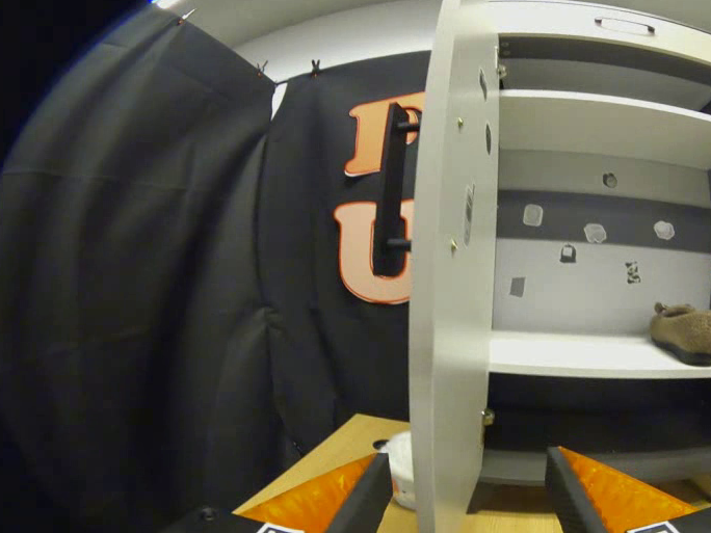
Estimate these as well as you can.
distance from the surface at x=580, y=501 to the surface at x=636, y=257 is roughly 63.8 centimeters
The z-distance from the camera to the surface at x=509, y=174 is 60.6 centimeters.
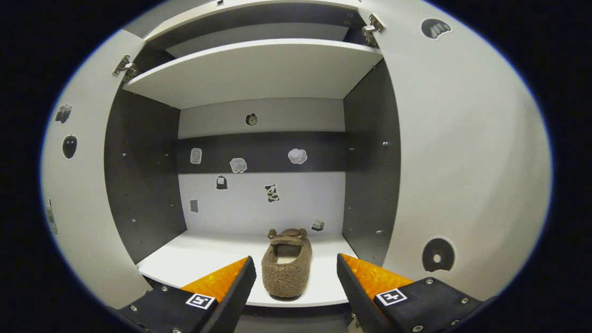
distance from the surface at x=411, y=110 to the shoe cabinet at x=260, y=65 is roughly 27.8 centimeters
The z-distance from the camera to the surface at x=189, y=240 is 41.3 centimeters.
